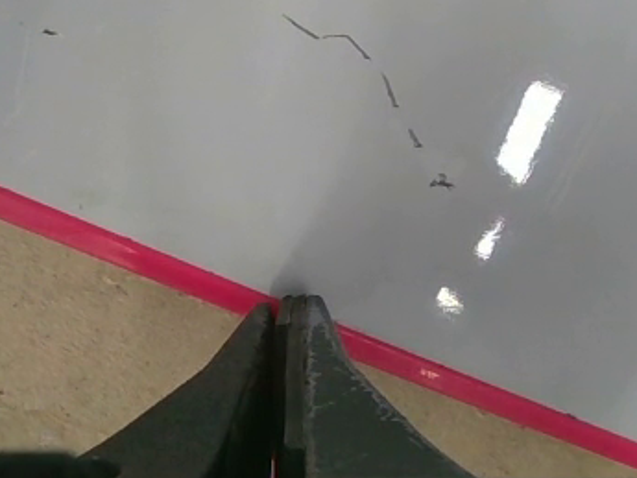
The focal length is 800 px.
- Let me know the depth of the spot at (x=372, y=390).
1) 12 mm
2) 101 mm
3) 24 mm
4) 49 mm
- 2
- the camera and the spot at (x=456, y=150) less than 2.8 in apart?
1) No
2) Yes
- 1
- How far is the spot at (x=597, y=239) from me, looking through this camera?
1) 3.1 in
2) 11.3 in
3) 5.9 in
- 3
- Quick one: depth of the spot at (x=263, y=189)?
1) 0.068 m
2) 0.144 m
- 2
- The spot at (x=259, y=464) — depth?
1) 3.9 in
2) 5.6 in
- 1
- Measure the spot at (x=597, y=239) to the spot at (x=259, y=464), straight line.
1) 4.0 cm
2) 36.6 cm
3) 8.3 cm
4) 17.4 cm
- 3
